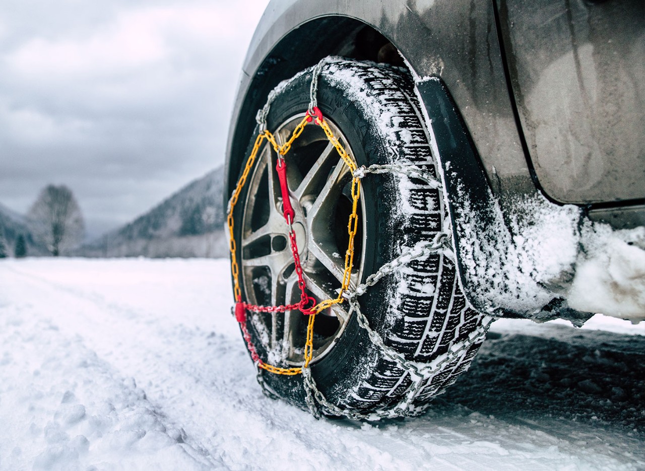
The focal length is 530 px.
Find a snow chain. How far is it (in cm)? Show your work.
Location: (345, 290)
Edges: (275, 89), (381, 417)
Size in the image = sqrt((381 - 275)**2 + (417 - 89)**2) = 345 px
Real size ~ 57.4 cm
Depth = focal length * real size / size in the image = 530 * 57.4 / 345 = 88.2 cm
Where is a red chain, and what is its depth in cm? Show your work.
Location: (294, 245)
Edges: (255, 358), (283, 159)
Size in the image = sqrt((283 - 255)**2 + (358 - 159)**2) = 201 px
Real size ~ 39.1 cm
Depth = focal length * real size / size in the image = 530 * 39.1 / 201 = 103.1 cm
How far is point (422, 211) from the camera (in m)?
0.783
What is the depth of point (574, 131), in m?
0.631
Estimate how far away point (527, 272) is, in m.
0.670
